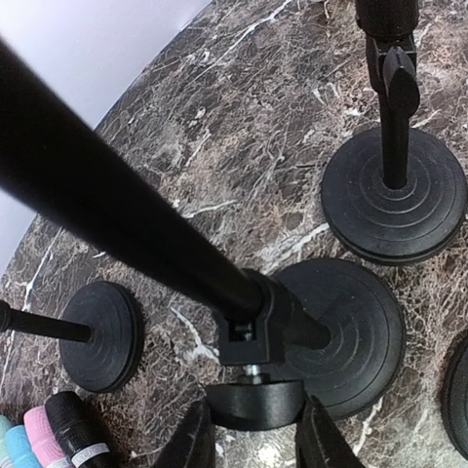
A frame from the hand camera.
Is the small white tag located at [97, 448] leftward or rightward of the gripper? Left.
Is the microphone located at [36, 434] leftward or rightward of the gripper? Left.
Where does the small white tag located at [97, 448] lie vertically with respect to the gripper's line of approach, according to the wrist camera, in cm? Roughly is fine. 17 cm down.
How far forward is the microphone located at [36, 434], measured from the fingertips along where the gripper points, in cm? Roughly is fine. 7 cm.
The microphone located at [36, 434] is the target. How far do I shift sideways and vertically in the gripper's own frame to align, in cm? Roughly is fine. 21 cm left, then 18 cm down.
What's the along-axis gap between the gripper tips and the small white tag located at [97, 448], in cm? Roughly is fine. 7 cm.
